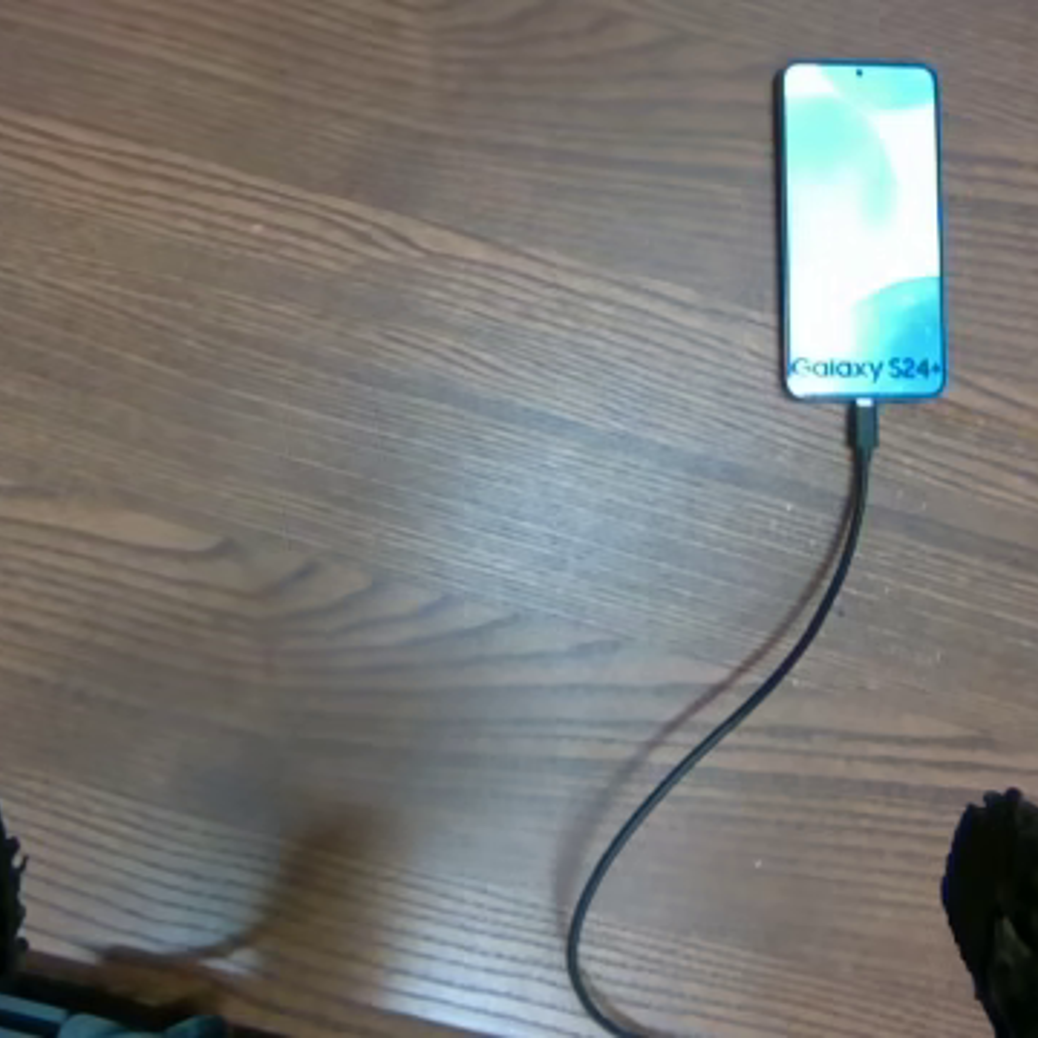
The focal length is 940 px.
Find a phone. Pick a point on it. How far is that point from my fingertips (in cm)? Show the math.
Where the fingertips would meet: at (457, 852), depth ≈ 9.5 cm
Phone: at (857, 105), depth ≈ 42.8 cm
Forward = object depth − fingertip depth = 42.8 − 9.5 = 33.3 cm
Right of the fingertips ≈ 18.1 cm
Down from the fingertips ≈ -22.5 cm
Total distance = √(forward² + right² + down²) = √(33.3² + 18.1² + (-22.5)²) = 44.1 cm
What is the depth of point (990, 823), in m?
0.09
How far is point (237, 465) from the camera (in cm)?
41.5
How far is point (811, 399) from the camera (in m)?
0.43
